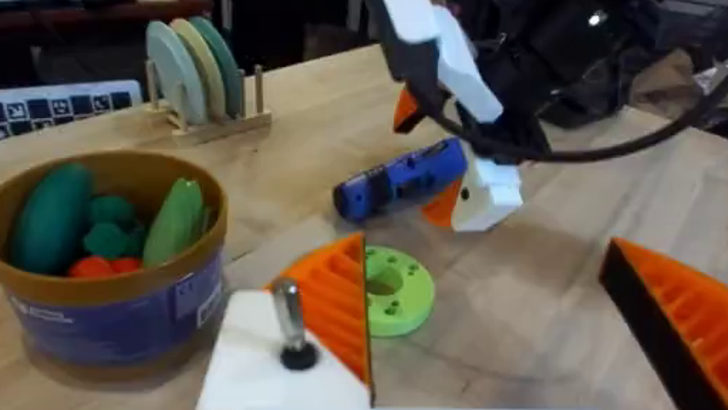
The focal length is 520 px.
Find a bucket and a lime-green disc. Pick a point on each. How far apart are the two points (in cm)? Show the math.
Bucket: pixel (113, 326), depth: about 28.3 cm
Lime-green disc: pixel (397, 278), depth: about 41.8 cm
Offset across the image: about 16.4 cm
Depth offset = 41.8 - 28.3 = 13.5 cm
Straight-line distance = sqrt(offset across the image^2 + depth offset^2) = sqrt(16.4^2 + 13.5^2) = 21.2 cm
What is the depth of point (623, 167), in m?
0.682
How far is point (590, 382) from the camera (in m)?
0.374
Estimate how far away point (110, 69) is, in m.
1.618
